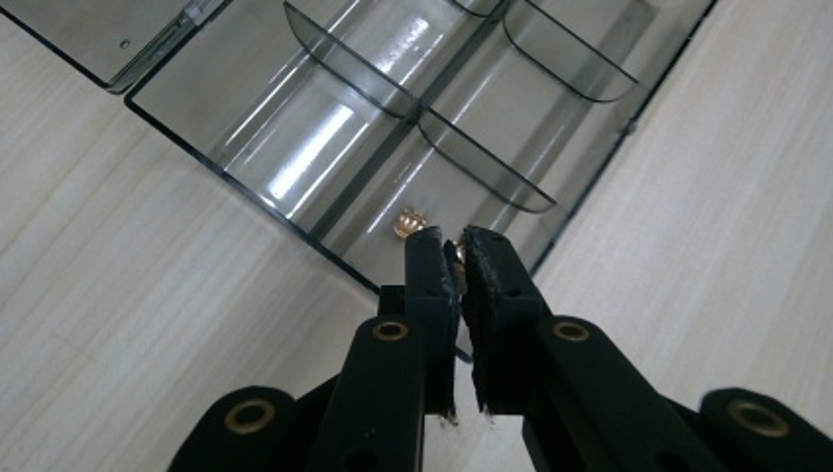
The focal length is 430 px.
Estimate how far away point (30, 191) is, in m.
0.15
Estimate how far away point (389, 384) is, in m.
0.06
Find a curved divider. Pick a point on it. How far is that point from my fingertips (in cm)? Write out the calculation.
Where the fingertips would meet: pixel (453, 264), depth ≈ 11.4 cm
Curved divider: pixel (543, 38), depth ≈ 18.1 cm
Forward = object depth − fingertip depth = 18.1 − 11.4 = 6.7 cm
Right of the fingertips ≈ 4.4 cm
Down from the fingertips ≈ -9.2 cm
Total distance = √(forward² + right² + down²) = √(6.7² + 4.4² + (-9.2)²) = 12.2 cm
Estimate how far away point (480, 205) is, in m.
0.17
